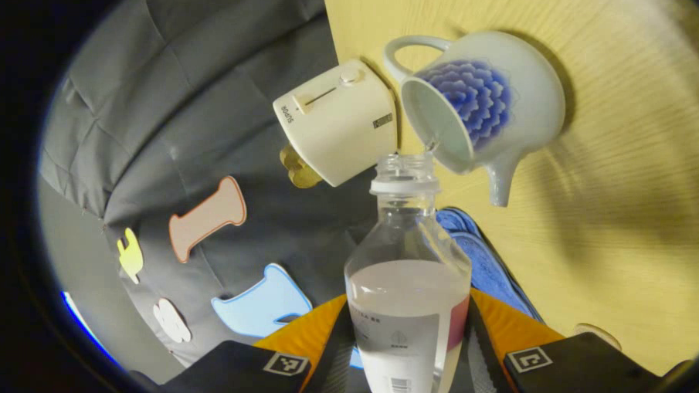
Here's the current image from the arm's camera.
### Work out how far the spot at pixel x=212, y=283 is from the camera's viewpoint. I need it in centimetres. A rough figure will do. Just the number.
57

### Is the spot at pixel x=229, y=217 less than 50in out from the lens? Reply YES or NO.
YES

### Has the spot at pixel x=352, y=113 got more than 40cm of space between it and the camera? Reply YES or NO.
NO

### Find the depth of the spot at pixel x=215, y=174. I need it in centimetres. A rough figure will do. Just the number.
49

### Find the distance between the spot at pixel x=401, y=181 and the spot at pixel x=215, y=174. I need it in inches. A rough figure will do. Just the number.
20

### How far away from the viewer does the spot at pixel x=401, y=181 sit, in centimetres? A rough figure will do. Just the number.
10

